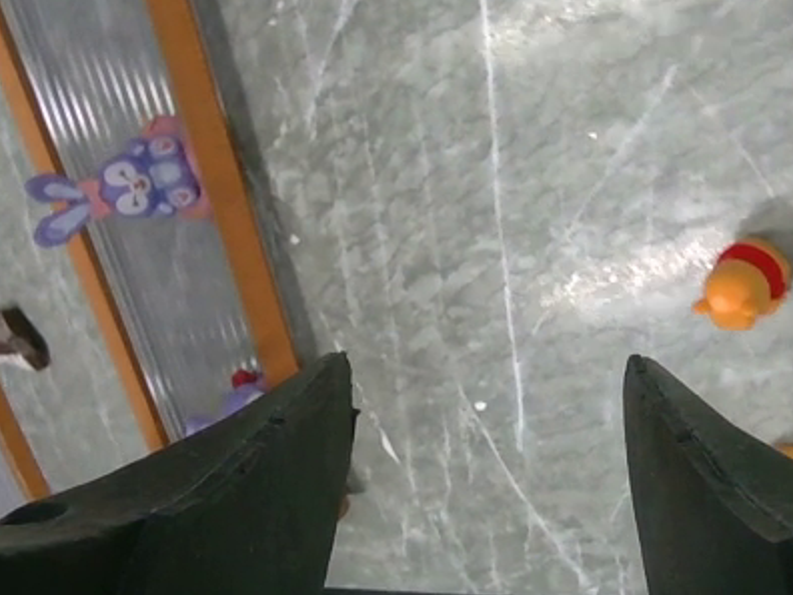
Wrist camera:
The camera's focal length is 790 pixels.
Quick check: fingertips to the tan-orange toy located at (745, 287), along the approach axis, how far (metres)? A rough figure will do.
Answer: 0.10 metres.
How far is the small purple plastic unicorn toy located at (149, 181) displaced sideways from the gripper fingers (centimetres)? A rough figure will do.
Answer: Left by 20 centimetres.
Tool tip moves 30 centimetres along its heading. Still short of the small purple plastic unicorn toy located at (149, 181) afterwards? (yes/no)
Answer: No.
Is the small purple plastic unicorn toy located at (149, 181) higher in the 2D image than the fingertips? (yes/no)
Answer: Yes.
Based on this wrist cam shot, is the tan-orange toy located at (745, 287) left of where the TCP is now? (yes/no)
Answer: No.
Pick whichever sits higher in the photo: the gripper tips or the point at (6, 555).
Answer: The gripper tips.
